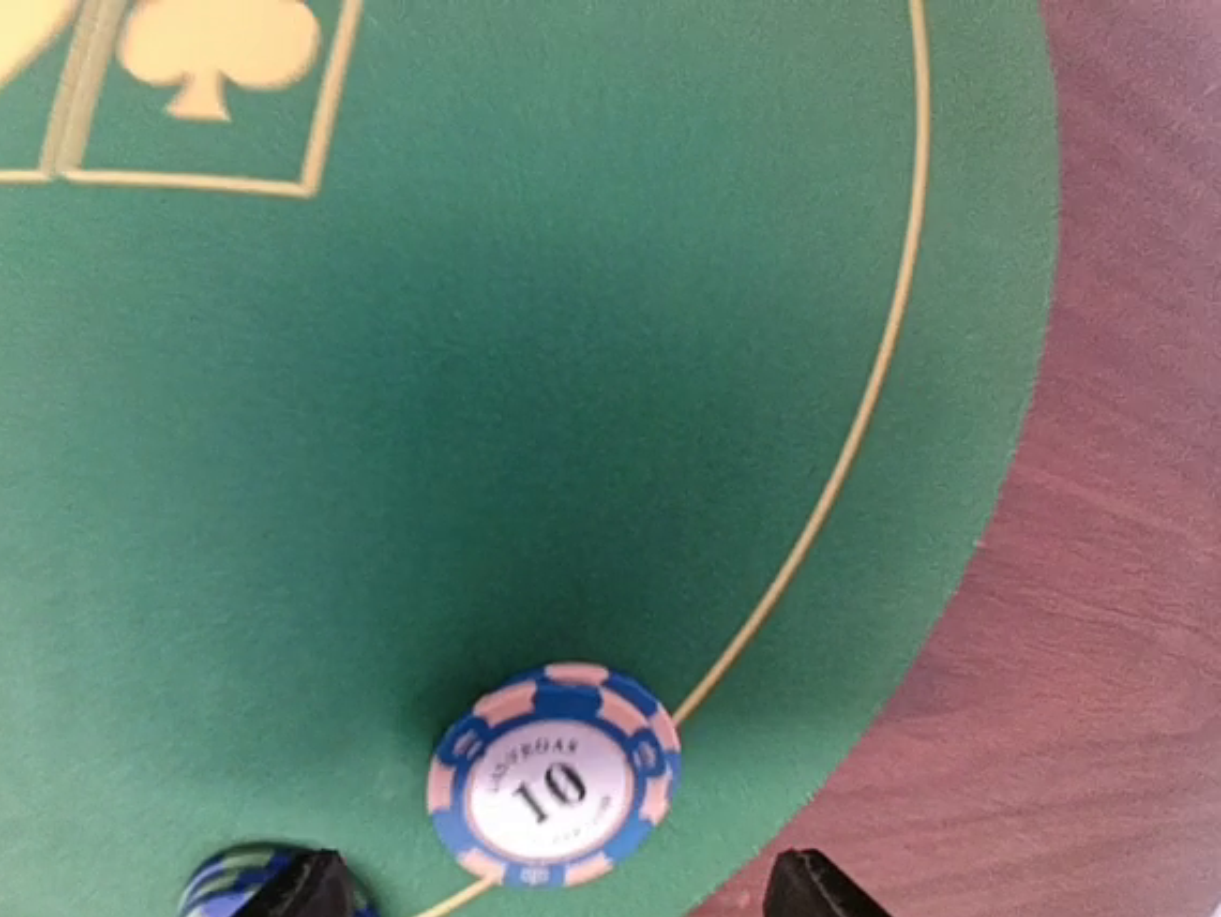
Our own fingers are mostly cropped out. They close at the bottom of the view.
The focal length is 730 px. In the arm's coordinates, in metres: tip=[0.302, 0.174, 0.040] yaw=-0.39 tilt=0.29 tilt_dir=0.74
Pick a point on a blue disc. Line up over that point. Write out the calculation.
Blue disc: pixel (551, 780)
Where the gripper would land: (541, 819)
Offset right in the picture: about 0.002 m
Offset up in the picture: about 0.007 m
Picture right, in the arm's axes = (cos(yaw), sin(yaw)) = (cos(-0.39), sin(-0.39)) = (0.925, -0.380)
Picture up, in the arm's axes = (-sin(yaw), cos(yaw)) = (0.380, 0.925)
Move = offset right * picture right + offset up * picture up = 0.002 * (0.925, -0.380) + 0.007 * (0.380, 0.925) = (0.005, 0.006) m
New position = tip + move = (0.302, 0.174) + (0.005, 0.006) = (0.307, 0.180) m
Distance to move = sqrt(0.005^2 + 0.006^2) = 0.008 m
Lined up to begin with (within 0.02 m)? 0.008 < 0.02, so yes
